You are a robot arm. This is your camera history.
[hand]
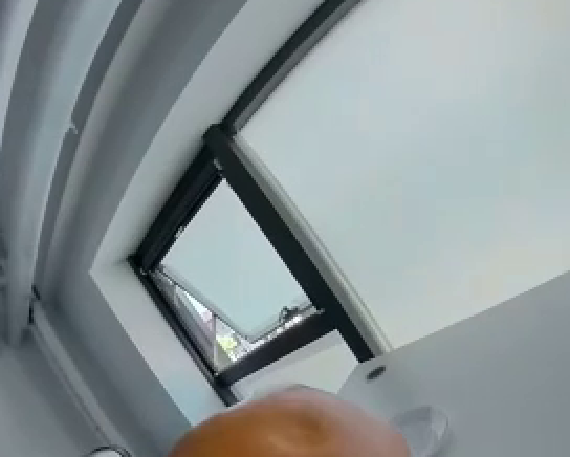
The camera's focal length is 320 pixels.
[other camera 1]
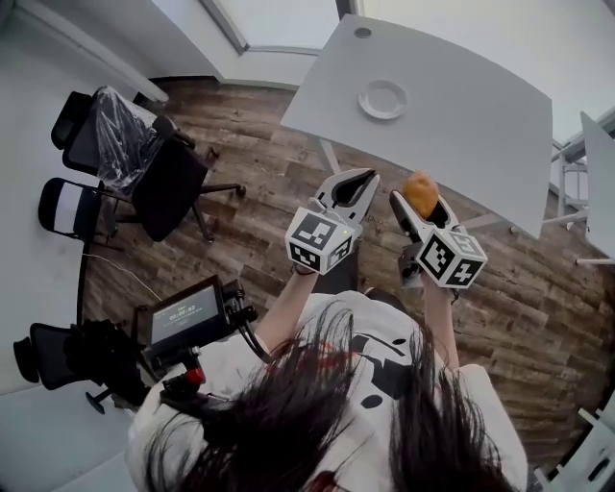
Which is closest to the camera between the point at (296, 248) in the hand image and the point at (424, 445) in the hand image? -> The point at (424, 445) in the hand image.
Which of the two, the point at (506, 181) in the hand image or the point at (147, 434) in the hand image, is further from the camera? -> The point at (147, 434) in the hand image.
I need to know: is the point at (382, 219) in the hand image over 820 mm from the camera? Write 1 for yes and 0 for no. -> 1
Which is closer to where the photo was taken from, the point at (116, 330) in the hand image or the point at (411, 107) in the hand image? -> The point at (411, 107) in the hand image.
